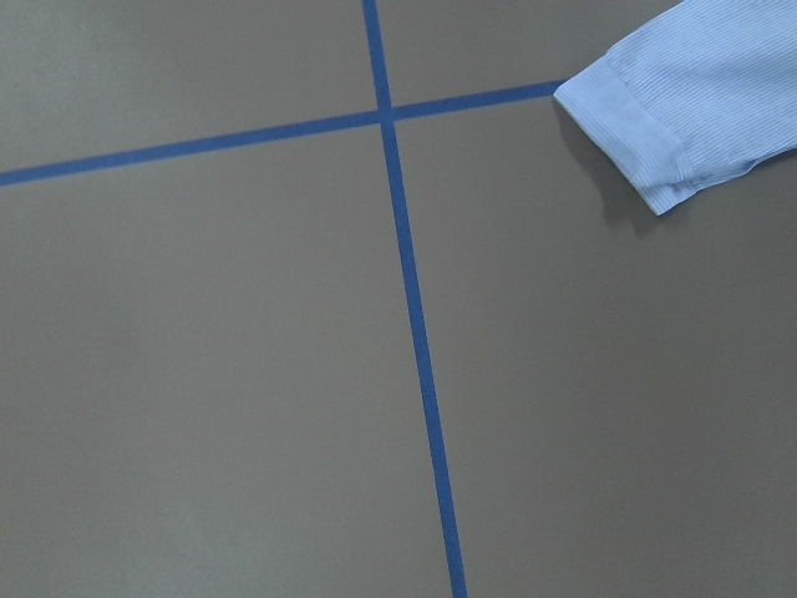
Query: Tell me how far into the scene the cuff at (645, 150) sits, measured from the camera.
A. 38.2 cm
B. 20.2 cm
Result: A.
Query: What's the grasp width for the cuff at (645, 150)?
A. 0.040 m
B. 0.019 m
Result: A.
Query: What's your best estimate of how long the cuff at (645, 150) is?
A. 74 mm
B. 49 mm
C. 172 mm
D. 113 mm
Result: D.
